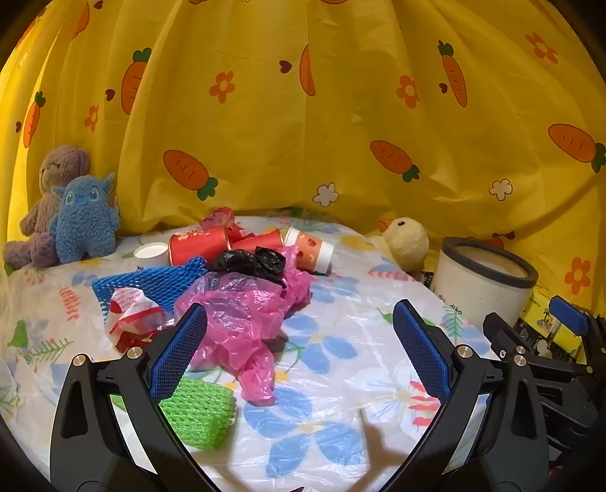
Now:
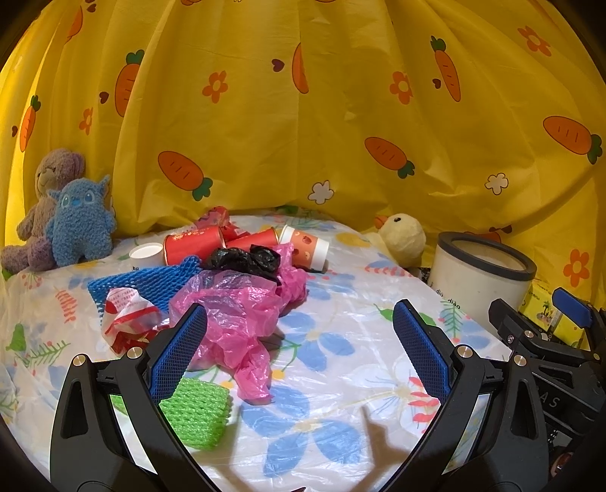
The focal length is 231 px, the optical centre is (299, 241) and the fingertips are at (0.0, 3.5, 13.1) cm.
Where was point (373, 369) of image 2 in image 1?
[375, 373]
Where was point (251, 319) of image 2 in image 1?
[256, 322]
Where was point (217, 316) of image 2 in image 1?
[223, 318]
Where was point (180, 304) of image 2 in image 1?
[186, 306]
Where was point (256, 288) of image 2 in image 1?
[262, 291]
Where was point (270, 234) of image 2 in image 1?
[275, 235]
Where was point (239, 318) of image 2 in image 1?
[245, 320]
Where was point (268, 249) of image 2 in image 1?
[273, 251]
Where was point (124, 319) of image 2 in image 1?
[129, 319]
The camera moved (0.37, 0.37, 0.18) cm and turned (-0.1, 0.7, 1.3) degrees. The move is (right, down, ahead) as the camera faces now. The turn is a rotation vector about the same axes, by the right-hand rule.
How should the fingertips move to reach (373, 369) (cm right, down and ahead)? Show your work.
Same point in image 1: (375, 373)
Lens distortion: too large to triangulate
Estimated depth ≈ 20.0 cm
Right of the camera ≈ 7.5 cm
Down from the camera ≈ 13.1 cm
Offset = (right, down, depth) - fingertips = (7.5, 13.1, 20.0) - (0.0, 3.5, 13.1) = (7.5, 9.6, 6.9) cm
Between the fingers? no
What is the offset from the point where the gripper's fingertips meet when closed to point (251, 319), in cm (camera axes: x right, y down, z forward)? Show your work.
Same point in image 1: (256, 322)
Lens distortion: small
With the camera's turn undone = (256, 322) rotated by (0.1, -0.7, -1.3) degrees = (255, 323)
Disparity in x = 255 - 251 = 4 px, too small to triangulate
Estimated depth ≈ 19.3 cm
Right of the camera ≈ -4.3 cm
Down from the camera ≈ 7.0 cm
Offset = (right, down, depth) - fingertips = (-4.3, 7.0, 19.3) - (0.0, 3.5, 13.1) = (-4.3, 3.5, 6.2) cm
Between the fingers? no
